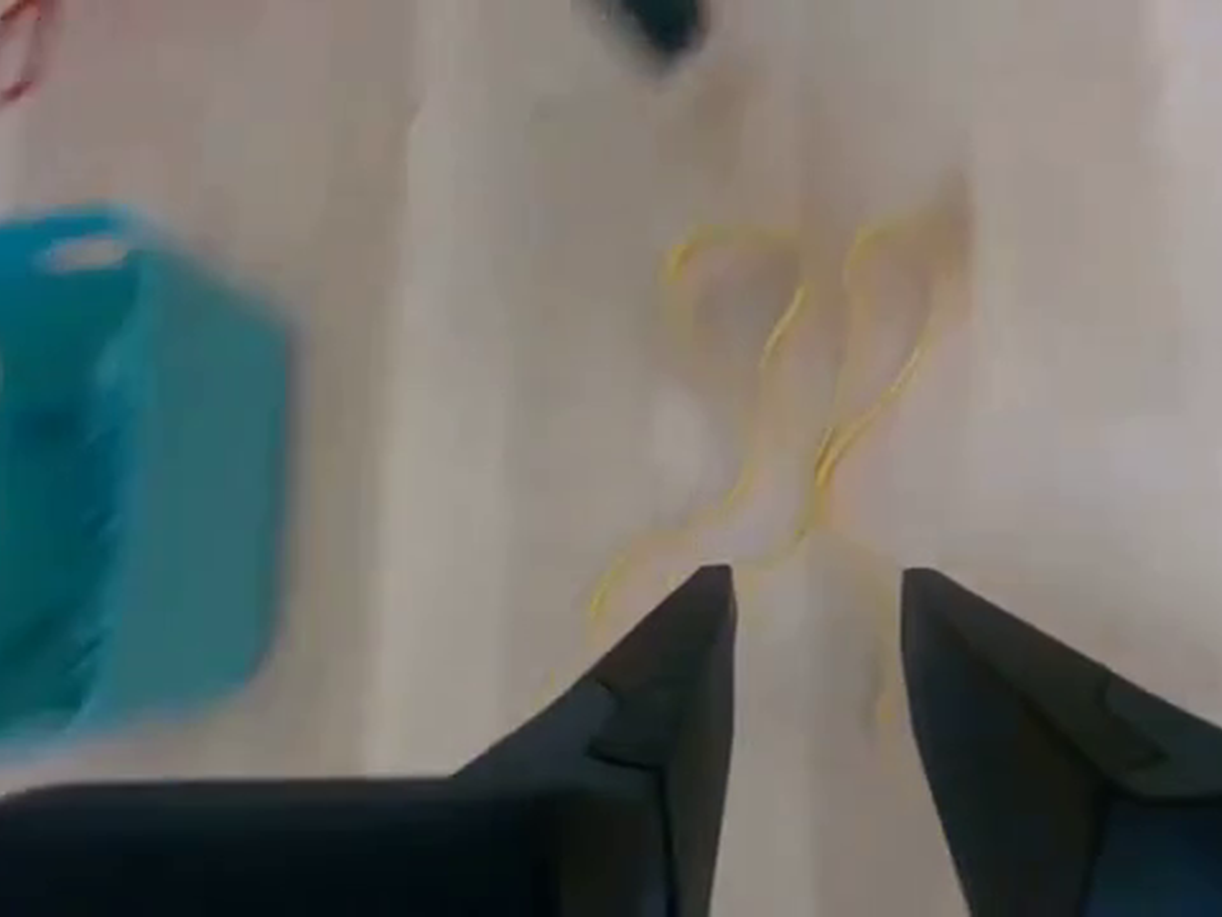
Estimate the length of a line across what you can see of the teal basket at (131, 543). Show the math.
True span ~ 14.9 cm
Opposite edges: (101, 730), (105, 211)
Span in the image = sqrt((105 - 101)**2 + (730 - 211)**2) = 519 px
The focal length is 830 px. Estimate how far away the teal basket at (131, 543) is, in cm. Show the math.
Depth = focal length * true span / span in the image = 830 * 14.9 / 519 = 23.8 cm
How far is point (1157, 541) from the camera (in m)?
0.201
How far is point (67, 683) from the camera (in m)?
0.279
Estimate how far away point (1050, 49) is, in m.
0.229
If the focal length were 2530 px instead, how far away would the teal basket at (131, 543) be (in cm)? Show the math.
Depth = focal length * true span / span in the image = 2530 * 14.9 / 519 = 72.6 cm
